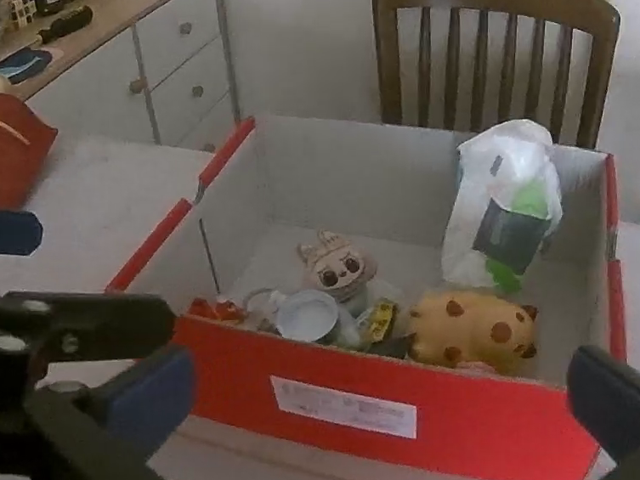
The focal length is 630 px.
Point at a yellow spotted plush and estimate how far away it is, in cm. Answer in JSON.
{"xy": [475, 326], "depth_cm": 35.3}
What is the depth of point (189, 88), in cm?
117.7
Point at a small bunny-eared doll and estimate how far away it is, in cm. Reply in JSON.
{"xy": [335, 267], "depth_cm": 43.3}
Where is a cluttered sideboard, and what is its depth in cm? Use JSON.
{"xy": [93, 25], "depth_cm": 94.0}
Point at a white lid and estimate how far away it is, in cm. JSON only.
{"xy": [309, 313], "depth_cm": 39.8}
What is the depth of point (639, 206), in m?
1.297
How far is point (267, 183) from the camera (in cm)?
51.7
